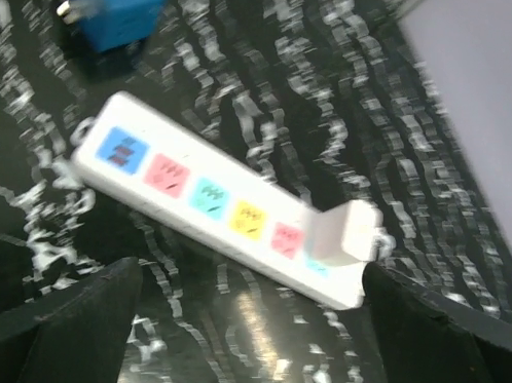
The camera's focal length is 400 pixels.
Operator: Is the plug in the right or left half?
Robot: left
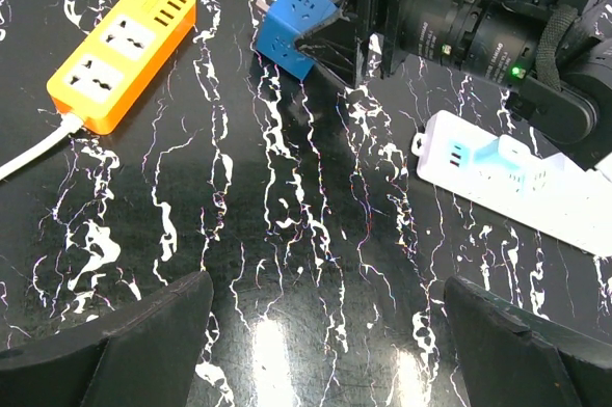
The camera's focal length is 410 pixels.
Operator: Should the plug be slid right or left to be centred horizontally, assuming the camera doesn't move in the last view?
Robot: right
